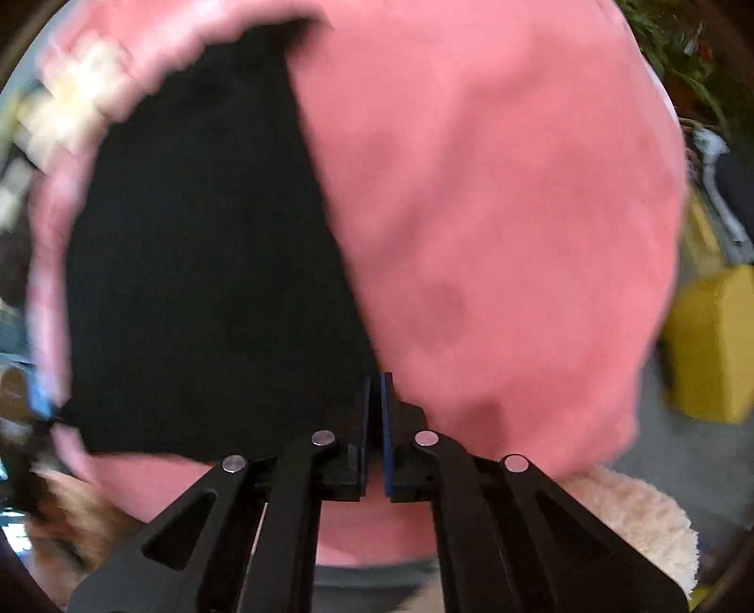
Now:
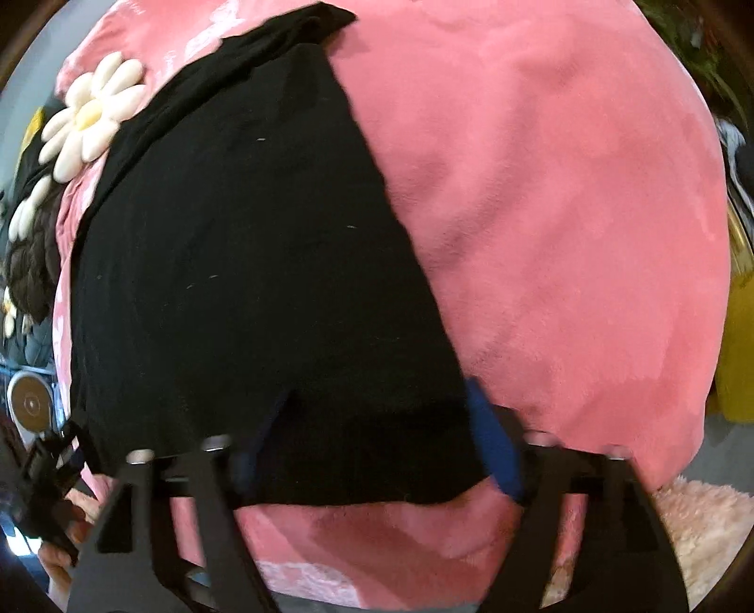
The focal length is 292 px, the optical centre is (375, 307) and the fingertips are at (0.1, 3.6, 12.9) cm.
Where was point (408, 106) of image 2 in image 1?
[361, 125]
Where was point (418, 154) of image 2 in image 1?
[361, 172]
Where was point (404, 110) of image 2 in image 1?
[356, 129]
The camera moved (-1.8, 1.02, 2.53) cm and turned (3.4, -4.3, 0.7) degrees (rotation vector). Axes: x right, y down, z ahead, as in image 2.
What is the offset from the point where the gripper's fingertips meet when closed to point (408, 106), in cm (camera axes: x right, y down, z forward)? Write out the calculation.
In image 1: (361, 125)
Lens distortion: too large to triangulate
Estimated depth ≈ 14.6 cm
Right of the camera ≈ 2.0 cm
Down from the camera ≈ -12.2 cm
From the fingertips = (right, down, depth) - fingertips = (2.0, -12.2, 14.6) - (0.1, 3.6, 12.9) = (1.9, -15.8, 1.7) cm
If I closed now, would that point be between the fingertips? no
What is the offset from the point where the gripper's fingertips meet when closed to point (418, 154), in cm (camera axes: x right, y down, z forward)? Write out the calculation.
In image 1: (361, 172)
Lens distortion: too large to triangulate
Estimated depth ≈ 13.4 cm
Right of the camera ≈ 2.2 cm
Down from the camera ≈ -7.8 cm
From the fingertips = (right, down, depth) - fingertips = (2.2, -7.8, 13.4) - (0.1, 3.6, 12.9) = (2.1, -11.4, 0.5) cm
If I closed now, would that point be between the fingertips? no
